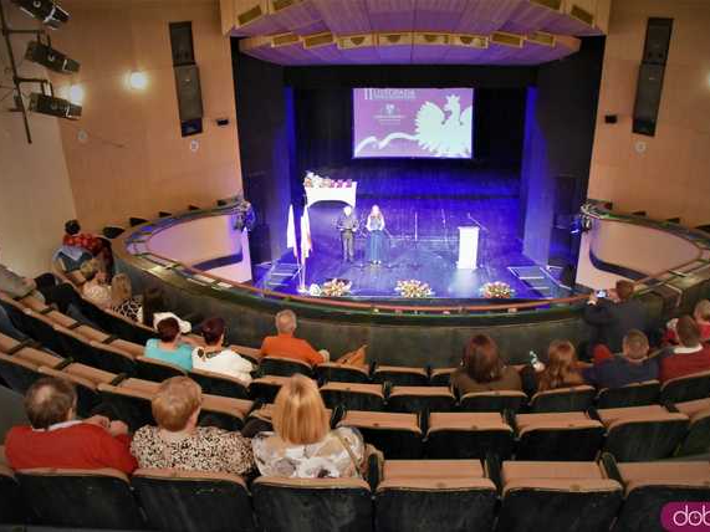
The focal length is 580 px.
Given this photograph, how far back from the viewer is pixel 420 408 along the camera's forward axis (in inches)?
131

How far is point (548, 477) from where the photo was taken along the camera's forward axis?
2404 millimetres

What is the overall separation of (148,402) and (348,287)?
6344 millimetres

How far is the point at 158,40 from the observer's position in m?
8.82

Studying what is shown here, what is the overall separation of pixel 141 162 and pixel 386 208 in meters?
6.37

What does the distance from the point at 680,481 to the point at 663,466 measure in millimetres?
279

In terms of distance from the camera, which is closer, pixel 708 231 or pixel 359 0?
pixel 359 0

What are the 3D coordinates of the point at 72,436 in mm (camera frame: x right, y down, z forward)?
(-1118, 678, 2319)

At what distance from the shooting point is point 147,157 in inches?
355

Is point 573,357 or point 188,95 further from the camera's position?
point 188,95

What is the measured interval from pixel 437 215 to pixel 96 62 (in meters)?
7.71

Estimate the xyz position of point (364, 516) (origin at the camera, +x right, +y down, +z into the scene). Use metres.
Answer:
(0.04, 0.98, 2.25)

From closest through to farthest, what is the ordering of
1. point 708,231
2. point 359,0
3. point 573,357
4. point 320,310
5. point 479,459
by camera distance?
point 479,459, point 573,357, point 320,310, point 359,0, point 708,231

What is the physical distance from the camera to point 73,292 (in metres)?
5.49

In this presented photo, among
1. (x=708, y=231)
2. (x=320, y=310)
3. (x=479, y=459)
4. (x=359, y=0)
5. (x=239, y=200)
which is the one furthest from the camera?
(x=239, y=200)

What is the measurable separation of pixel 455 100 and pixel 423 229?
3217 mm

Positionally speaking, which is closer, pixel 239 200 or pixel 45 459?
pixel 45 459

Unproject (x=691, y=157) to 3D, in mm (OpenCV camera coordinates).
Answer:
(5037, -1626, 8483)

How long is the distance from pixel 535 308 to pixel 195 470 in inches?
131

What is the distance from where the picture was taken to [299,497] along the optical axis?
220 centimetres

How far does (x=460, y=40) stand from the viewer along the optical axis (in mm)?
8181

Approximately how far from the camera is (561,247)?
1033 cm

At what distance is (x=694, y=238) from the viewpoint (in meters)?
7.34
